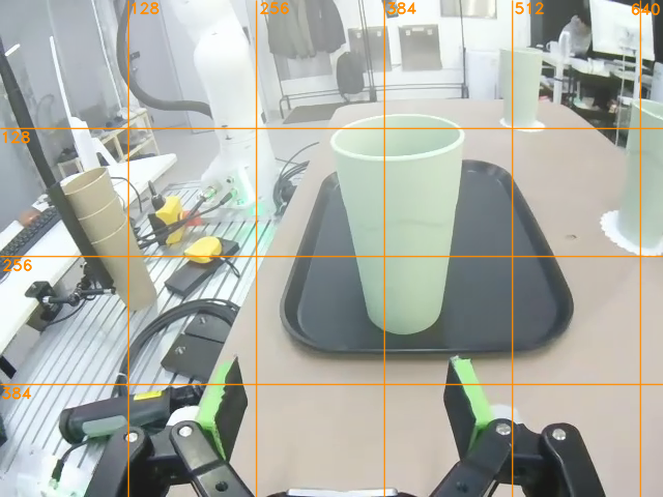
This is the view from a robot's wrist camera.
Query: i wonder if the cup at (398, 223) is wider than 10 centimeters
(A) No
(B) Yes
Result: A
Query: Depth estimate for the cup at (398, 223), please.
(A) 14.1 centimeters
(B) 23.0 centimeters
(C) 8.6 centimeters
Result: B
